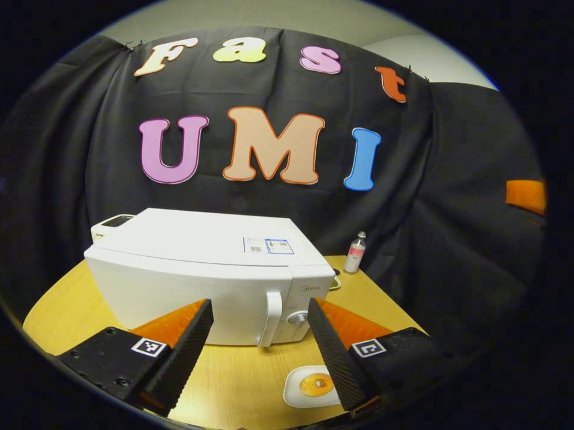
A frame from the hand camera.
[request] Give the depth of the microwave oven at (201, 280) relative to the camera. I need it in millimeters. Just the number.
[reply] 215
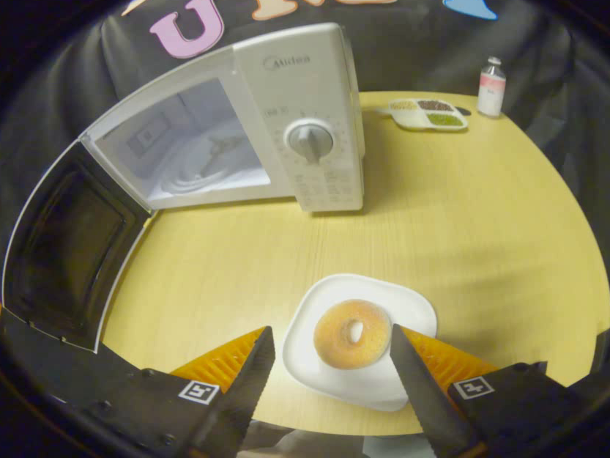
[request] Give the depth of pixel (152, 236) relative to the camera. I need it in millimeters. Just the number.
[reply] 396
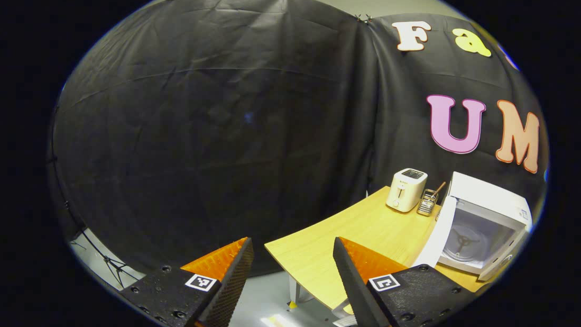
[request] Give the depth of the white toaster at (406, 189) relative to the camera. I need it in millimeters. Just the number.
[reply] 534
